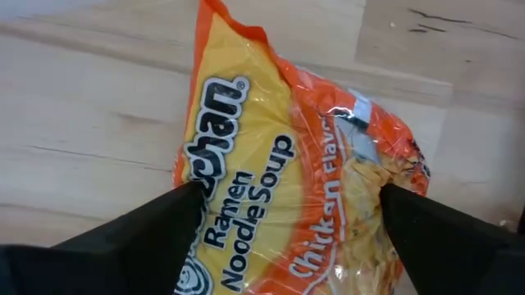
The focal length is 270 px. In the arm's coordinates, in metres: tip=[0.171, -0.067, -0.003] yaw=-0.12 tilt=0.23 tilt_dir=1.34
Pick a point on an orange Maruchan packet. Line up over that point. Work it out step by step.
Orange Maruchan packet: pixel (295, 188)
Going straight down, the gripper lands at: (292, 195)
Gap right in the picture ≈ 0.000 m
Gap up in the picture ≈ 0.005 m
Picture right, in the arm's axes = (cos(yaw), sin(yaw)) = (cos(-0.12), sin(-0.12)) = (0.993, -0.120)
Picture up, in the arm's axes = (-sin(yaw), cos(yaw)) = (0.120, 0.993)
Move = gap right · picture right + gap up · picture up = 0.000 · (0.993, -0.120) + 0.005 · (0.120, 0.993) = (0.001, 0.005) m
Target = tip + move = (0.171, -0.067) + (0.001, 0.005) = (0.172, -0.062) m
Length of the move = √(0.001² + 0.005²) = 0.005 m
Lined up already (within 0.02 m)? 0.005 < 0.02, so yes
